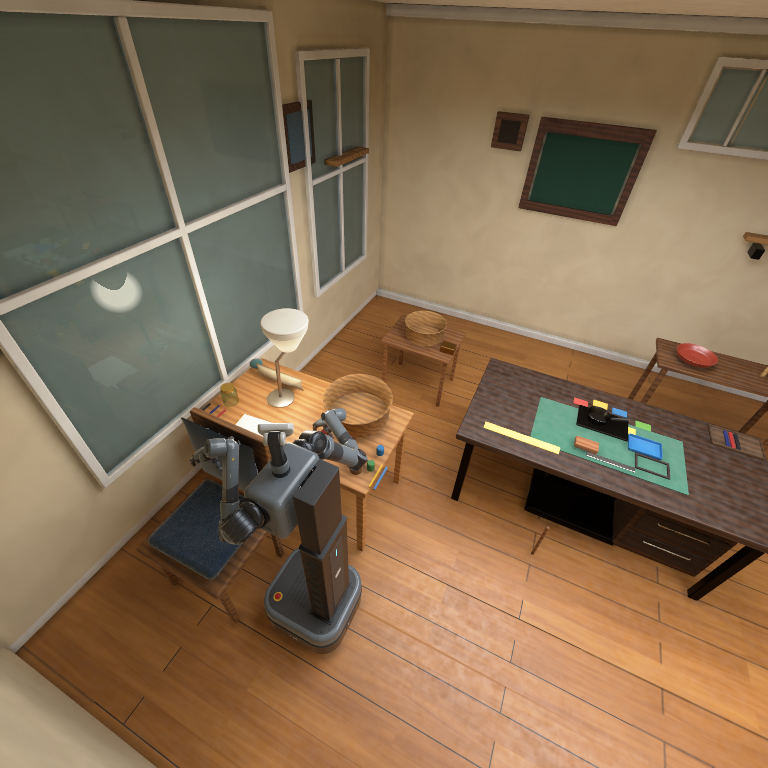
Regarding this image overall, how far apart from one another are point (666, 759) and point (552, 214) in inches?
150.30

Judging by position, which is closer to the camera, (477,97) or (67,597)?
(67,597)

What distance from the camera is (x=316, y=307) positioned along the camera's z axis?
3.87 m

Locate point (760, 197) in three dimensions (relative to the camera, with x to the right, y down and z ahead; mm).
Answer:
(2880, -1427, 3098)

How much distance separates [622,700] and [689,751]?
312 mm

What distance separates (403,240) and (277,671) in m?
4.06

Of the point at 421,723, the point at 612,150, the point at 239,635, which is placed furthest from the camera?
the point at 612,150

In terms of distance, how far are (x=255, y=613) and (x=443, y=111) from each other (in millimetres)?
4216

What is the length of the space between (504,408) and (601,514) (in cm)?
106.0

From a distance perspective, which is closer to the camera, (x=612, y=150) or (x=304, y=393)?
(x=304, y=393)

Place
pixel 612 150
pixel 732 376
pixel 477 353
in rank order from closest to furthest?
pixel 732 376 < pixel 612 150 < pixel 477 353

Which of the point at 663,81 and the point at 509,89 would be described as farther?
the point at 509,89

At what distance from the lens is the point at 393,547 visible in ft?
8.75

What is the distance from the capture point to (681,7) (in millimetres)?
2128

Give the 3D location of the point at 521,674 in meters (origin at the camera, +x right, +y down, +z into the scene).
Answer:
(0.737, 1.557, 2.171)

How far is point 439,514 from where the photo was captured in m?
2.86

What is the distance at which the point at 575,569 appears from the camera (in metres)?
2.61

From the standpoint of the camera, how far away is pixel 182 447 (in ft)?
9.22

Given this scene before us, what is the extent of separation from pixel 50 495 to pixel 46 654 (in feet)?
2.89

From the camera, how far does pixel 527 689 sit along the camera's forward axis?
6.963 feet

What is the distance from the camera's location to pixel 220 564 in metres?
2.00

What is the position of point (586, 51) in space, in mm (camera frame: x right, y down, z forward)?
(1517, -2492, 3034)

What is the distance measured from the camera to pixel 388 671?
84.87 inches
